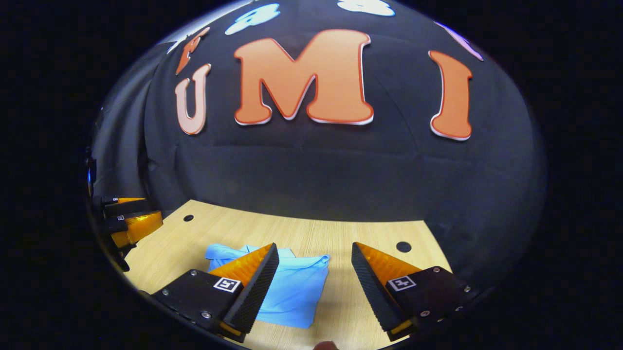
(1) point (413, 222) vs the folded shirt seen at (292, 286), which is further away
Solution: point (413, 222)
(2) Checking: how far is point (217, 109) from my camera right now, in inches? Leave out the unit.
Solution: 14.2
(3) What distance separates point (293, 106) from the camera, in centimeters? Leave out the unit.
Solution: 32.6
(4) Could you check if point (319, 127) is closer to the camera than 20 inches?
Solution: Yep.
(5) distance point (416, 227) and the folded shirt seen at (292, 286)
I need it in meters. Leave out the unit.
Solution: 0.446
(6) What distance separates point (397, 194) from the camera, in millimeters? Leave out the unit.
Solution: 408
